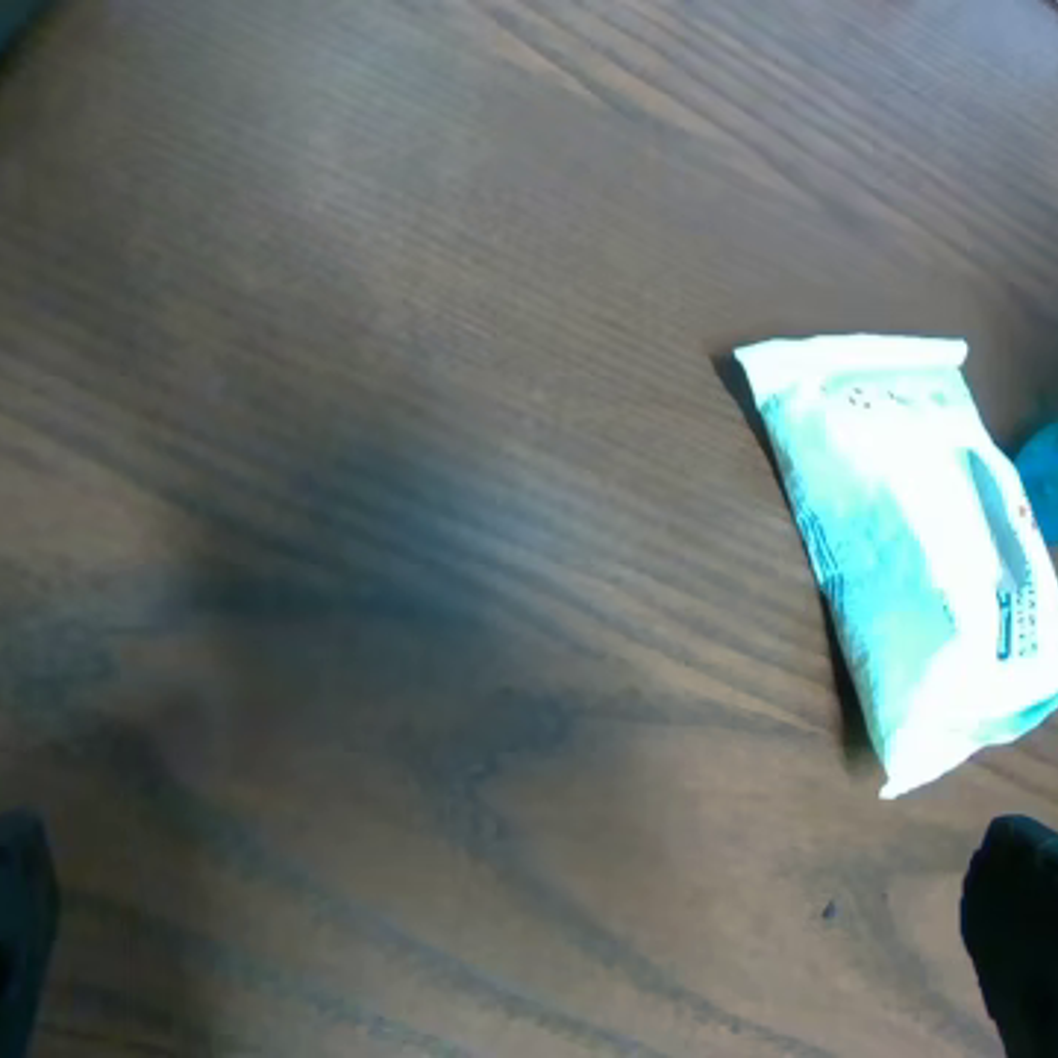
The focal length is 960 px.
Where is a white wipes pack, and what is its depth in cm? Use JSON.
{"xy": [918, 527], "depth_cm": 23.7}
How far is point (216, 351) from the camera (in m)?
0.216
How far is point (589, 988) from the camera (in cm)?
20.2
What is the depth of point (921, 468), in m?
0.246
